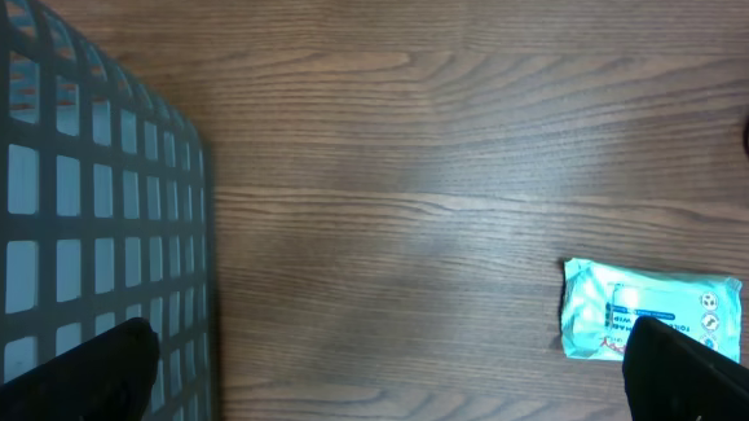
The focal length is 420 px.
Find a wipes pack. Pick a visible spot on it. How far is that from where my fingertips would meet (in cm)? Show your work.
Where the fingertips would meet: pixel (374, 343), depth ≈ 9.5 cm
Wipes pack: pixel (613, 294), depth ≈ 31.3 cm
Ahead = object depth − fingertip depth = 31.3 − 9.5 = 21.8 cm
Right of the fingertips ≈ 17.7 cm
Down from the fingertips ≈ 4.1 cm
Distance = √(ahead² + right² + down²) = √(21.8² + 17.7² + 4.1²) = 28.4 cm
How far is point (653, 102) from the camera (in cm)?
34.4
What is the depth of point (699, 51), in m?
0.344
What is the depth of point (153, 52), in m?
0.390
